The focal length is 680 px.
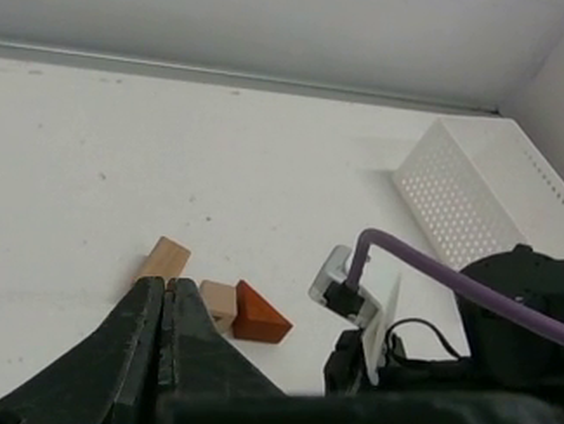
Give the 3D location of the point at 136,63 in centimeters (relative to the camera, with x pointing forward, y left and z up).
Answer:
(79.3, 17.4, 17.7)

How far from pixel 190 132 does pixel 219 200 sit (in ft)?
0.304

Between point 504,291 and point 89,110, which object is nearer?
point 504,291

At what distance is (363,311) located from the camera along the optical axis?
413mm

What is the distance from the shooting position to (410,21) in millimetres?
927

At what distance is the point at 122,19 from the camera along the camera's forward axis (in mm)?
772

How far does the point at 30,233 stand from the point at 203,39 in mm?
389

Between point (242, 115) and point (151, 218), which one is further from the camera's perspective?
point (242, 115)

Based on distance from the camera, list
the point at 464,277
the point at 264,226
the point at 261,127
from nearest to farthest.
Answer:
the point at 464,277 → the point at 264,226 → the point at 261,127

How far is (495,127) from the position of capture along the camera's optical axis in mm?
858

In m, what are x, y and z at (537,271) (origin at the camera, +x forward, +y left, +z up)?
(0.373, -0.131, -0.031)

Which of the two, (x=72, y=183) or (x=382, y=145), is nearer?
(x=72, y=183)

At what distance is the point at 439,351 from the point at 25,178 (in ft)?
1.347

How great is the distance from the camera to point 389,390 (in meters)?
0.416

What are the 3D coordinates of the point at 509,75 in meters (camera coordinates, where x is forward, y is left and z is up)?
(1.078, -0.339, 0.206)

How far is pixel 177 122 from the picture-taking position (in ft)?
2.332

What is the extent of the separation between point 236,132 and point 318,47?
0.232m

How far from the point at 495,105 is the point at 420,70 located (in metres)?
0.184

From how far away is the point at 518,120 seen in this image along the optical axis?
3.647 feet

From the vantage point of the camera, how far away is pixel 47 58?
0.742 m

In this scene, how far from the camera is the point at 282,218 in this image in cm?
68.0

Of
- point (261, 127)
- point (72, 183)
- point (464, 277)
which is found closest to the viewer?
point (464, 277)

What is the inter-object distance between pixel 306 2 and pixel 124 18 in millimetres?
226
